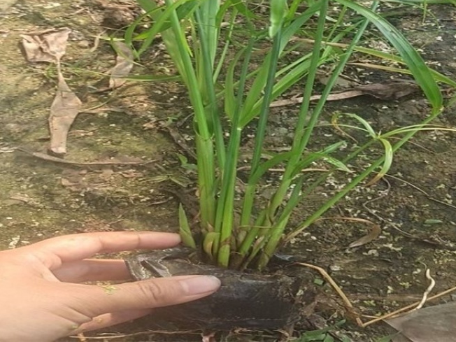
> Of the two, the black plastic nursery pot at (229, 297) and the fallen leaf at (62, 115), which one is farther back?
My answer is the fallen leaf.
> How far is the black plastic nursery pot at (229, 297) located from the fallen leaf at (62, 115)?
~21.6 cm
